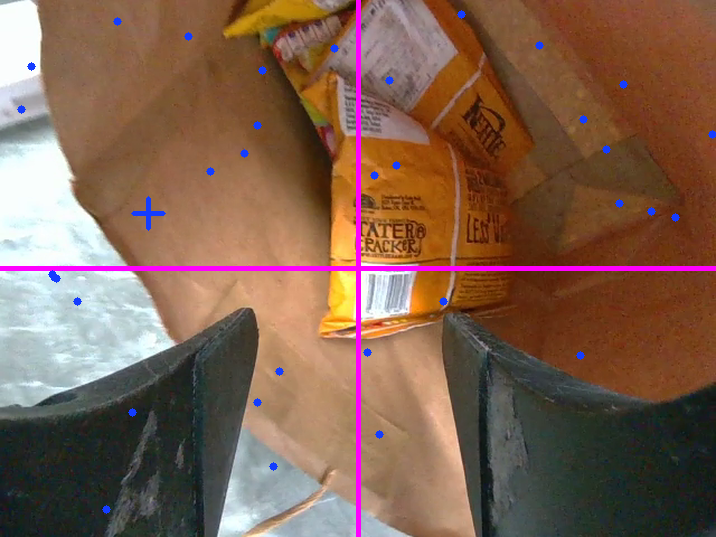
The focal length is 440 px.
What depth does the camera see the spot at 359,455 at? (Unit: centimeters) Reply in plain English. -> The spot at 359,455 is at a depth of 25.4 cm.
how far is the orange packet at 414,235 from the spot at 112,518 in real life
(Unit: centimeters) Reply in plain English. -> The straight-line distance between the spot at 112,518 and the orange packet at 414,235 is 21.2 cm.
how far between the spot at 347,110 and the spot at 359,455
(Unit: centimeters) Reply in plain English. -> The 3D distance between the spot at 347,110 and the spot at 359,455 comes to 19.5 cm.
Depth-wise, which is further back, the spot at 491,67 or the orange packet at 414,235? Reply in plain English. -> Checking the spot at 491,67 against the orange packet at 414,235, the farther from the camera turns out to be the spot at 491,67.
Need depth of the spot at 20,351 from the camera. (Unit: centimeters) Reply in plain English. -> The spot at 20,351 lies at roughly 19.1 cm from the camera.
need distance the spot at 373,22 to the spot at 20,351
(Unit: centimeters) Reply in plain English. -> The spot at 20,351 lies at a distance from the spot at 373,22 of about 24.0 cm.
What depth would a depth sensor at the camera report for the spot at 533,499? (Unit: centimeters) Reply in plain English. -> The camera's distance to the spot at 533,499 comes out to 7.6 cm.
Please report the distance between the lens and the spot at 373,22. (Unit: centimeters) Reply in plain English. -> Along the camera's viewing axis, the spot at 373,22 is 24.6 cm out.
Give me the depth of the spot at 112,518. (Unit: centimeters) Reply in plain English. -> The camera sees the spot at 112,518 at a depth of 6.6 cm.
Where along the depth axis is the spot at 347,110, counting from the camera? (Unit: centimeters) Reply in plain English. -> The spot at 347,110 is at a depth of 23.8 cm.
